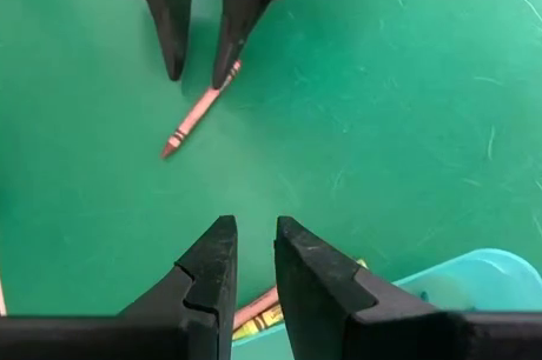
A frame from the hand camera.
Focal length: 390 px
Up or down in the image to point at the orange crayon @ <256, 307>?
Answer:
down
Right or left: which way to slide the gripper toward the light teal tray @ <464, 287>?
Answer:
right
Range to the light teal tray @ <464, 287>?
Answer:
216 mm
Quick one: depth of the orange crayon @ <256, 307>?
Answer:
234 mm
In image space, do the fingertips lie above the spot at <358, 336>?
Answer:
yes
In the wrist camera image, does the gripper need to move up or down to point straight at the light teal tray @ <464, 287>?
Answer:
down
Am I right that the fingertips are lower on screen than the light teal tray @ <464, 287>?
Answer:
no
